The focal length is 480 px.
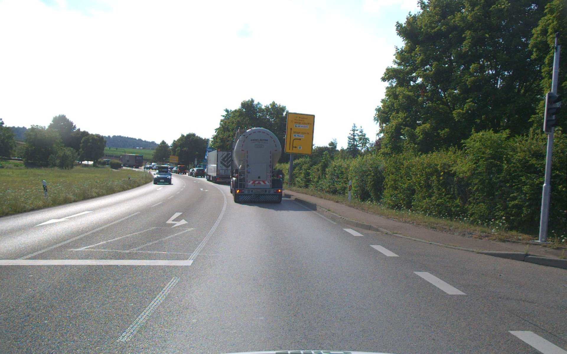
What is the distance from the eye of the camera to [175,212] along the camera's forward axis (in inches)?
715

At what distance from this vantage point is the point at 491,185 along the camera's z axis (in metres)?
13.5

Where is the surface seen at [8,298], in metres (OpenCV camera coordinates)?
(-3.42, 1.45, 5.83)

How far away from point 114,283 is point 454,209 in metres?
10.8

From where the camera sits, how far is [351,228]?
1401 centimetres

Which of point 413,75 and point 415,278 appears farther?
point 413,75

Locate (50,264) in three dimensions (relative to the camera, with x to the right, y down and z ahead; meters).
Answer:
(-3.96, 1.44, 7.95)

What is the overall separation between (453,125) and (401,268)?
45.2 feet

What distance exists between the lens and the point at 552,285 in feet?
24.2

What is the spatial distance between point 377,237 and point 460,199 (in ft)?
12.6

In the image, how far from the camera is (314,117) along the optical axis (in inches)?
1708

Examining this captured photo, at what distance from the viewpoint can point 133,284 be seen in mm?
6607

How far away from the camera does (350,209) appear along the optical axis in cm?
1960

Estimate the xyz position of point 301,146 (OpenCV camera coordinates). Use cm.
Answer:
(122, -236, 4325)

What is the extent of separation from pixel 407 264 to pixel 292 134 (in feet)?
115

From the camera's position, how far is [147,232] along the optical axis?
12.4 m

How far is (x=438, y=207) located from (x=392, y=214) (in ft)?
5.20

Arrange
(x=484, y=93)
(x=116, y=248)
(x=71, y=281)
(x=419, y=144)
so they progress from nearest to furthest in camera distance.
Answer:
(x=71, y=281) → (x=116, y=248) → (x=484, y=93) → (x=419, y=144)

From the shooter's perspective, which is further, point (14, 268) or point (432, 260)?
point (432, 260)

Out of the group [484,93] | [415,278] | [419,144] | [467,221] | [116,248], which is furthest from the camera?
[419,144]

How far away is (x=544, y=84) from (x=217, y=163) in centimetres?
4508

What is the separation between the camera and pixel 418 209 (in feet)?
55.5

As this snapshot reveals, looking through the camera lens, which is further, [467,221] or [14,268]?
[467,221]
